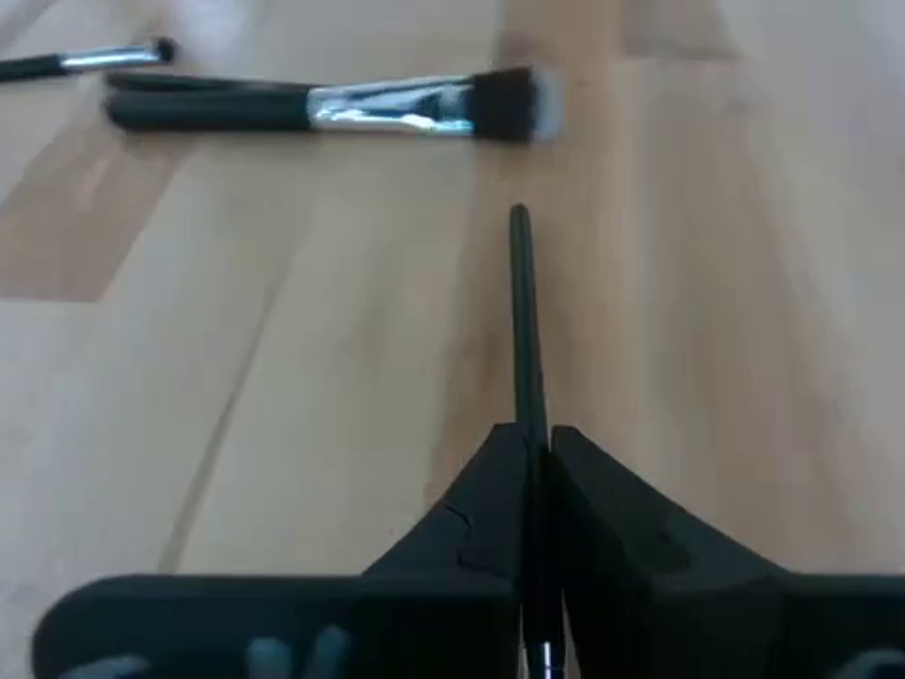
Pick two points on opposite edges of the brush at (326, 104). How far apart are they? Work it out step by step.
Actual size: about 13.9 cm
Edges: (106, 104), (562, 104)
Size in pixels = 562 - 106 = 456 px
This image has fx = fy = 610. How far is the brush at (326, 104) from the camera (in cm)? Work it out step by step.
Distance = focal length * actual size / size in pixels = 610 * 13.9 / 456 = 18.6 cm
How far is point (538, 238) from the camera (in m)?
0.154
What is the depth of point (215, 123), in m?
0.182
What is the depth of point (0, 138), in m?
0.186
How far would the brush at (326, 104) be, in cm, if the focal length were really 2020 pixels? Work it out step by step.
Distance = focal length * actual size / size in pixels = 2020 * 13.9 / 456 = 61.6 cm
